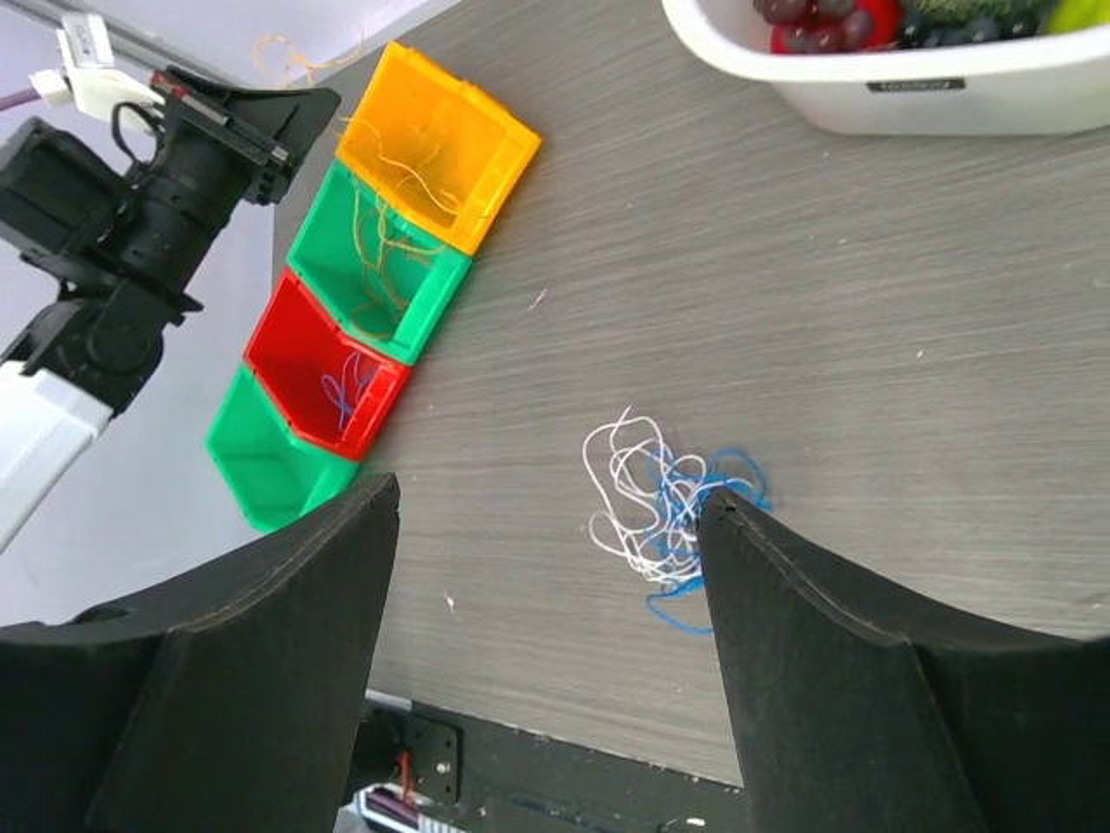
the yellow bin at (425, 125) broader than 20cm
No

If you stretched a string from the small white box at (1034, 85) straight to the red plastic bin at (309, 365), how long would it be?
68cm

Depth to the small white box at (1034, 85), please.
32cm

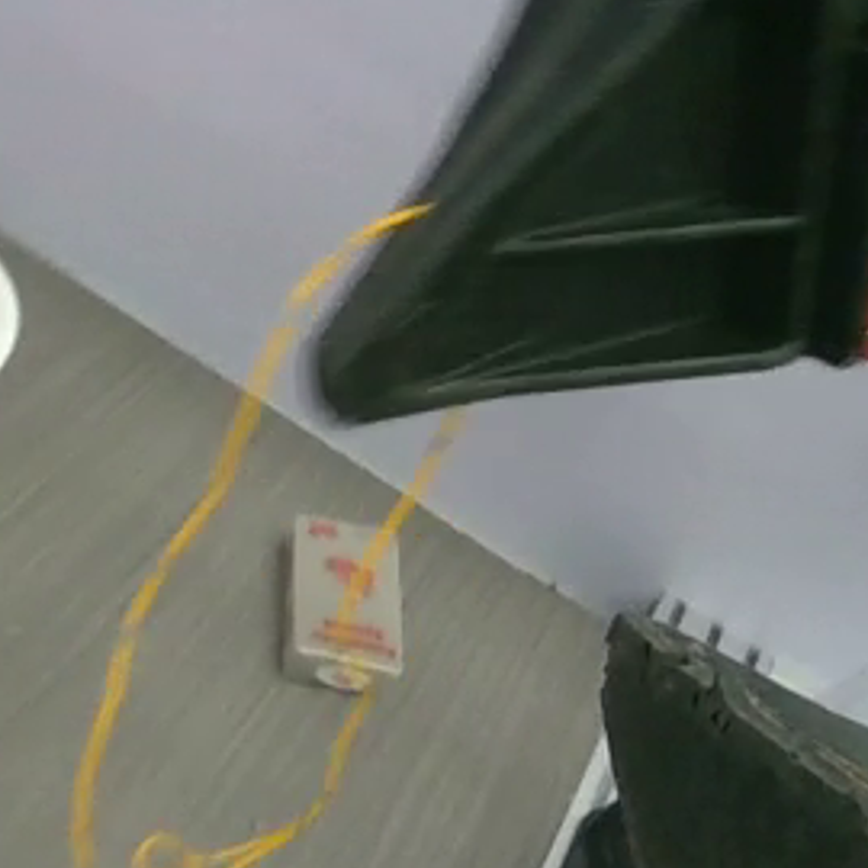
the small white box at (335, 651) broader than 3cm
Yes

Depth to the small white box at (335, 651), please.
74cm

